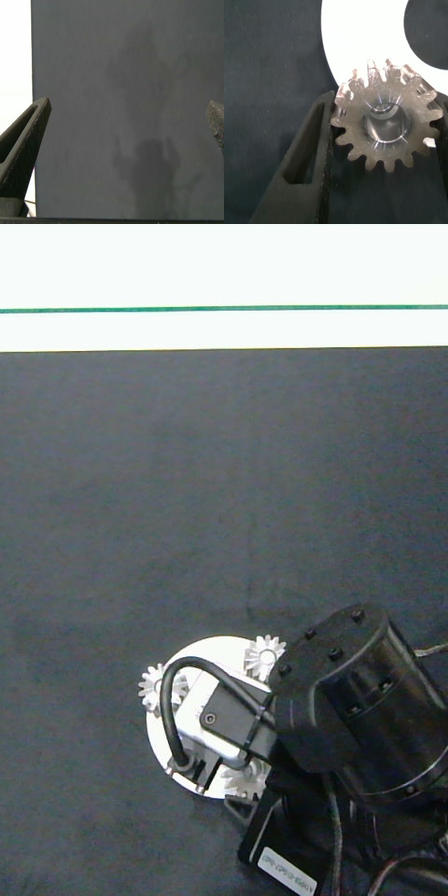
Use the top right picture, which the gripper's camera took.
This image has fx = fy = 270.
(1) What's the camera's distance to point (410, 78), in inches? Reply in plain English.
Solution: The camera sees point (410, 78) at a depth of 3.8 in.
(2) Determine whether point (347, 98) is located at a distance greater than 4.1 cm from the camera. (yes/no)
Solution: yes
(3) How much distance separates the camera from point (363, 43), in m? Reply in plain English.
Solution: The camera is separated from point (363, 43) by 0.144 m.
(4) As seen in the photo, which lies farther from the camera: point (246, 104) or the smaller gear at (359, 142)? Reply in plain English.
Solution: For point (246, 104) versus the smaller gear at (359, 142), the deeper object is point (246, 104).
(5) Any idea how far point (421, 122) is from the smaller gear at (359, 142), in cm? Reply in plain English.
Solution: The vector from point (421, 122) to the smaller gear at (359, 142) has a length of 2.4 cm.
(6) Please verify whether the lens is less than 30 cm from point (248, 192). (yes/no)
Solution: yes
